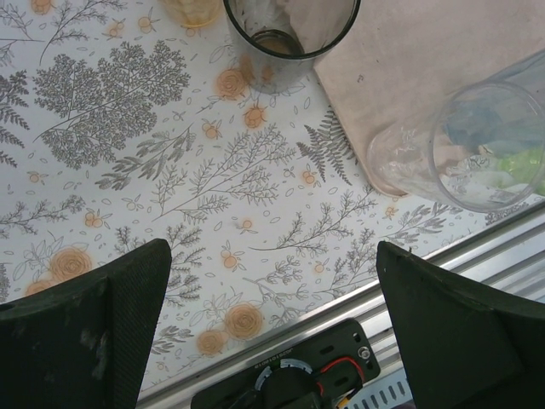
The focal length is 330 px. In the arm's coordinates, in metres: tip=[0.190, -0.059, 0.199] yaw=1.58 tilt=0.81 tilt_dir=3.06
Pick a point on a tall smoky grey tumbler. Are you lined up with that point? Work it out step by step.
Tall smoky grey tumbler: at (278, 36)
Going straight down, the gripper lands at: (257, 212)
Error right in the image ≈ 0.022 m
Error up in the image ≈ 0.172 m
Image right, in the arm's axes = (cos(yaw), sin(yaw)) = (cos(1.58), sin(1.58)) = (-0.009, 1.000)
Image up, in the arm's axes = (-sin(yaw), cos(yaw)) = (-1.000, -0.009)
Move = error right × image right + error up × image up = 0.022 × (-0.009, 1.000) + 0.172 × (-1.000, -0.009) = (-0.172, 0.020) m
New position = tip + move = (0.190, -0.059) + (-0.172, 0.020) = (0.018, -0.039) m
Length of the move = √((-0.172)² + 0.020²) = 0.173 m
Lined up (within 0.02 m)? 0.173 ≥ 0.02, so no
